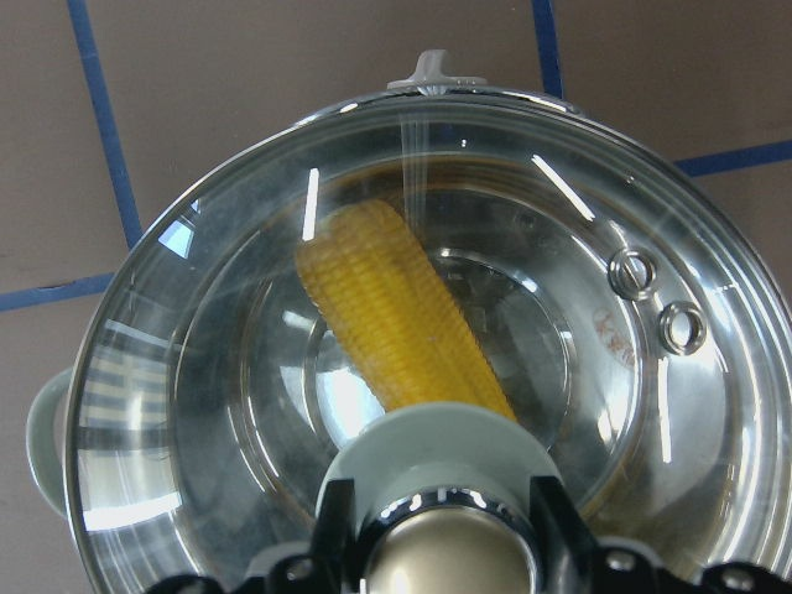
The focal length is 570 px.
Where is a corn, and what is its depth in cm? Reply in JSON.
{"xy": [366, 272], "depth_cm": 22.6}
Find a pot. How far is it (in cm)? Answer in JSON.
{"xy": [628, 321], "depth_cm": 25.2}
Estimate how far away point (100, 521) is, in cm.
19.3
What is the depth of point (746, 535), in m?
0.197
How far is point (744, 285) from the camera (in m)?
0.182
